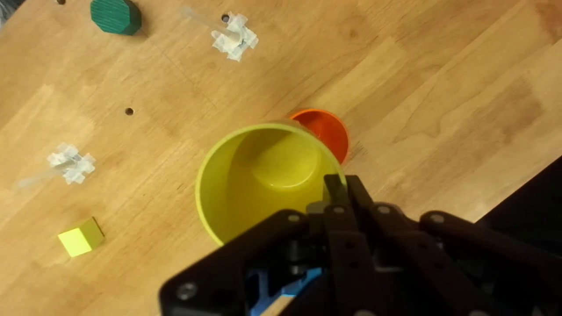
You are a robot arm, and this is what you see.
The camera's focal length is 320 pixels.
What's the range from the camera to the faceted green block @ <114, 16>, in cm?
32.3 cm, roughly.
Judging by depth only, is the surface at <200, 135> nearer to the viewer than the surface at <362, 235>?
No
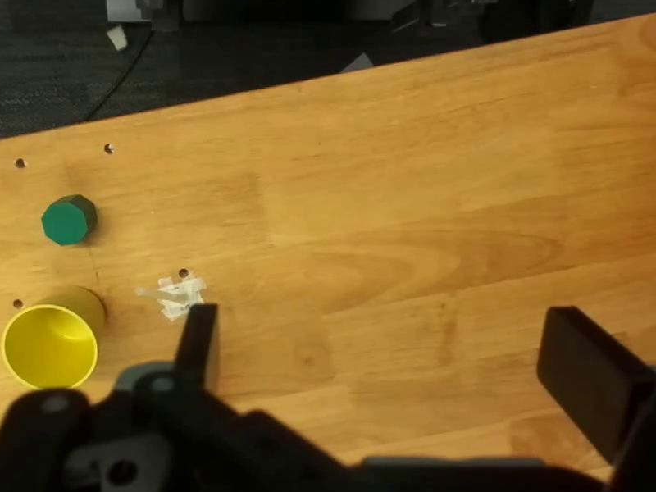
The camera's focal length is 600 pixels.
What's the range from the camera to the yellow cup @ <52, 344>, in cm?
53.3 cm, roughly.
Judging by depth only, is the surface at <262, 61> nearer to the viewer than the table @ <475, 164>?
No
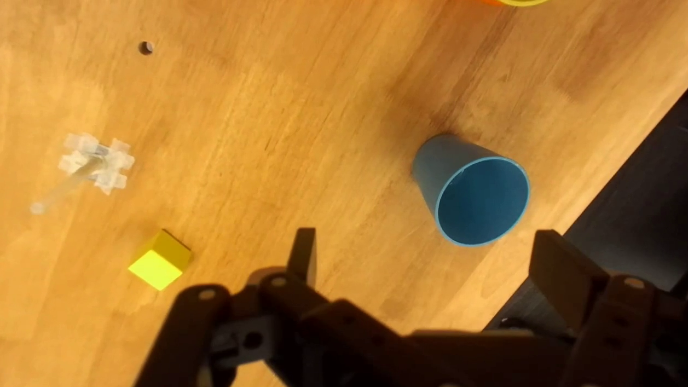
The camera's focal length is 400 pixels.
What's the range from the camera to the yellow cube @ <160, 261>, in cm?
33.8 cm, roughly.
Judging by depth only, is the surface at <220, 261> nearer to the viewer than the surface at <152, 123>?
No
